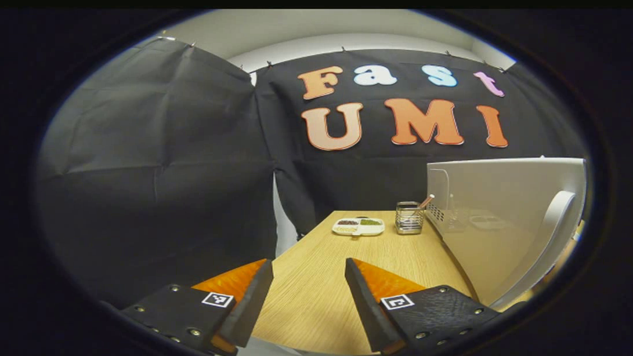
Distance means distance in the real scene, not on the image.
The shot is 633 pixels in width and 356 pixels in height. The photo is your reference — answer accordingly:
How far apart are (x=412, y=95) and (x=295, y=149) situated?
755mm

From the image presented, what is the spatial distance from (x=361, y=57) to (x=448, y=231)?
1.08 meters

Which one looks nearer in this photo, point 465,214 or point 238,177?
point 465,214

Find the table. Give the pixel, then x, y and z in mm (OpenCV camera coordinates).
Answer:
(317, 302), at (5, 224, 232)

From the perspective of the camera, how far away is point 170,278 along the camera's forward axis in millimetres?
422

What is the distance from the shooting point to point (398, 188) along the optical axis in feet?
2.83

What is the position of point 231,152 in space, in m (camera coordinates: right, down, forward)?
(-0.406, -0.145, 0.824)

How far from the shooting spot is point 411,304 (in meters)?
0.06

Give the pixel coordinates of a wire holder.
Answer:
(409, 218)

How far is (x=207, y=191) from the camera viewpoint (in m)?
0.66

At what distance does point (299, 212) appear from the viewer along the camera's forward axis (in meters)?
1.10

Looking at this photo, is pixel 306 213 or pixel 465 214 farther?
pixel 306 213

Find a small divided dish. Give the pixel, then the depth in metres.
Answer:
(358, 226), 0.577 metres

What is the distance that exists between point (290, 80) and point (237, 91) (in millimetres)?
342

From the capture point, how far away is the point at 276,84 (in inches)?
41.56

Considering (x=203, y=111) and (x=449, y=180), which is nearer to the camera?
(x=449, y=180)

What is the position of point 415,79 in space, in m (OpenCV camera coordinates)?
(0.542, -0.623, 0.773)

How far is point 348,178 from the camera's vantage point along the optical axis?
37.31 inches

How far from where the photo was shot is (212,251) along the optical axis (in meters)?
0.63

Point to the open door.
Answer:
[503,221]

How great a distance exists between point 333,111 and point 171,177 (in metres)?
0.84
